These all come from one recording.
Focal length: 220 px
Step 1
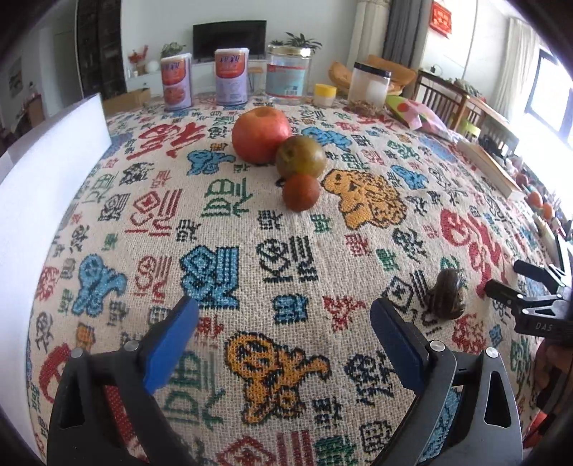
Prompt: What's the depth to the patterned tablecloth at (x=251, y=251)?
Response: 0.160 m

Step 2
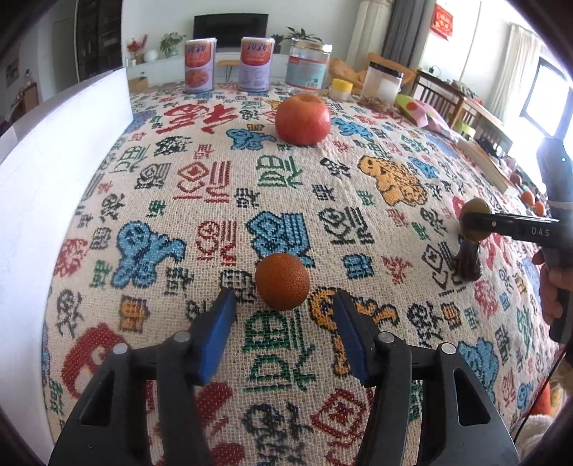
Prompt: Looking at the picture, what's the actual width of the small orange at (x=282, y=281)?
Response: 0.027 m

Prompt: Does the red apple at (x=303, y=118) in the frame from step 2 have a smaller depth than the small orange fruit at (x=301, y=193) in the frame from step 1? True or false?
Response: False

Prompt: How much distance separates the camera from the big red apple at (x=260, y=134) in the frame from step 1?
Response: 0.198 m

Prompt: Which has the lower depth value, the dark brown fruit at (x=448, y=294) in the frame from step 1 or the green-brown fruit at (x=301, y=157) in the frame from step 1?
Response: The dark brown fruit

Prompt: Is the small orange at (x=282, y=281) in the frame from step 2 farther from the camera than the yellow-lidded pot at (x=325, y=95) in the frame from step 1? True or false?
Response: False

